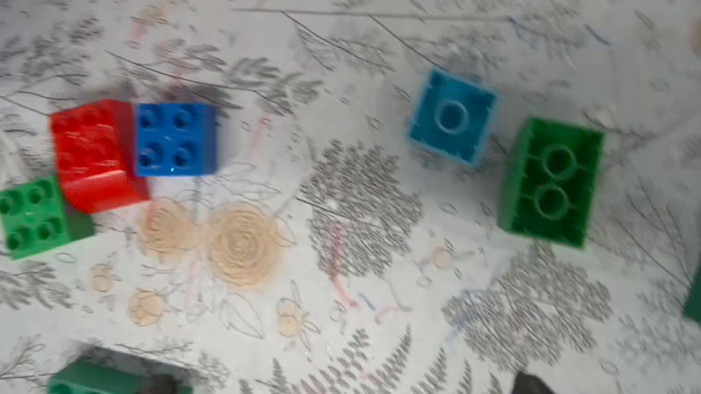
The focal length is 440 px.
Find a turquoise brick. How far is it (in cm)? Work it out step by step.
Location: (453, 117)
Edges: (417, 102), (486, 131)
Size in pixels = sqrt((486 - 417)^2 + (131 - 102)^2) = 75 px
Real size: about 3.1 cm
Depth = focal length * real size / size in pixels = 440 * 3.1 / 75 = 18.2 cm
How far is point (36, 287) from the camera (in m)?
0.227
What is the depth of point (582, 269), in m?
0.204
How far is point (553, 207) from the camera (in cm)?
18.7
